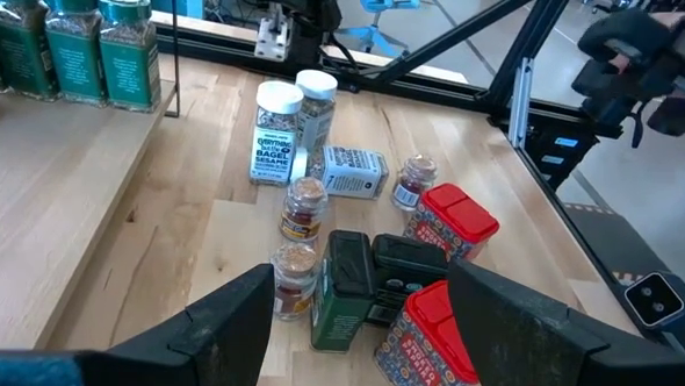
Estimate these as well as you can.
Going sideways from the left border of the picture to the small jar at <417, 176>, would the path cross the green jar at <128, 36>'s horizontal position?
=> yes
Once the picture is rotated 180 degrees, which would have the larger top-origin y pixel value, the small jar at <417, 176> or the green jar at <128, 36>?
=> the green jar
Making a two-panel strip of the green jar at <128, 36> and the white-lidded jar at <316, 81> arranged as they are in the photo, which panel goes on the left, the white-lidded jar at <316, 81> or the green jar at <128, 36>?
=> the green jar
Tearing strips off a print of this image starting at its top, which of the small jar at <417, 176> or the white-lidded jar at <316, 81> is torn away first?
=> the white-lidded jar
